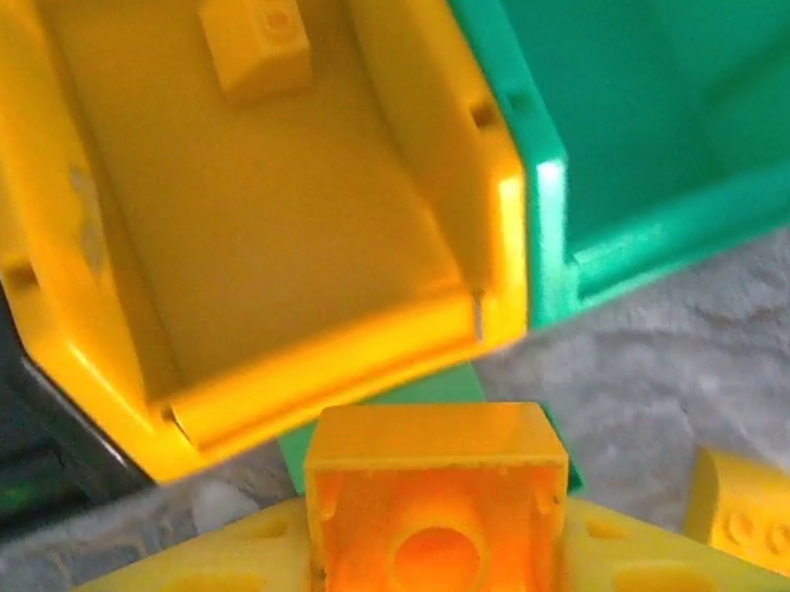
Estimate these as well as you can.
Would reaching the yellow lego at (744, 501) require the gripper fingertips to move farther than 8 cm in a straight line? Write 1 for yes and 0 for no.
1
The yellow brick at (253, 26) stays where it is. Does the yellow lego at (744, 501) need to be moved left or right to reach it?
Left
Judging by the image, which way, down or up, should the yellow lego at (744, 501) go to reach the yellow brick at (253, 26)?
Up
